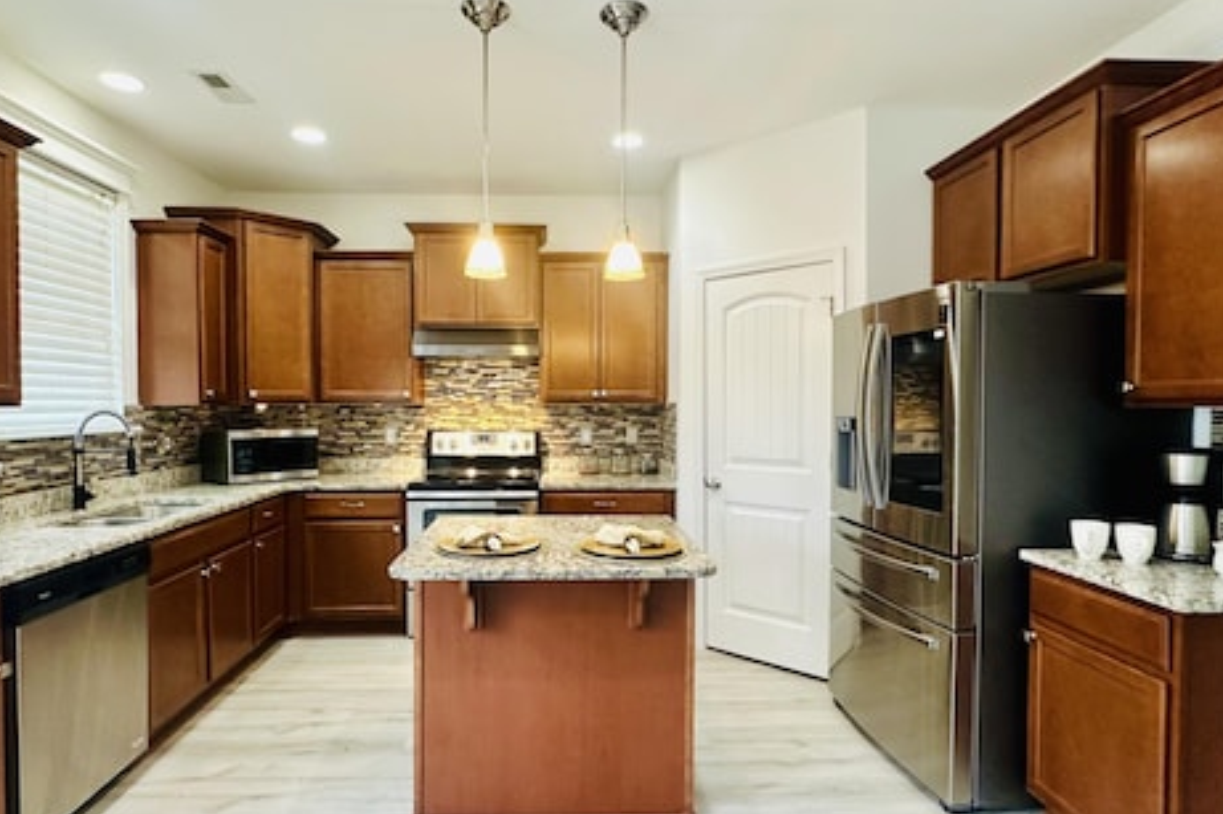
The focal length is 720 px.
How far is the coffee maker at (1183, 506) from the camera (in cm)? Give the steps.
Edges: (1186, 450), (1186, 561)
True span ≈ 33.9 cm
Span in pixels = 561 - 450 = 111 px
Distance from the camera = focal length · true span / span in pixels = 720 · 33.9 / 111 = 219.9 cm
